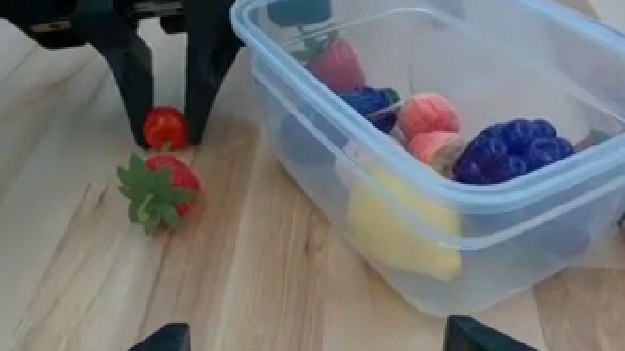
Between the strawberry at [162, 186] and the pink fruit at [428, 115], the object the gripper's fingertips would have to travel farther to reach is the pink fruit.
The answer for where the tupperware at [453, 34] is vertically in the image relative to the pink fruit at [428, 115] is up.
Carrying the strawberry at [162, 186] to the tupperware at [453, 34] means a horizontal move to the right in the frame.
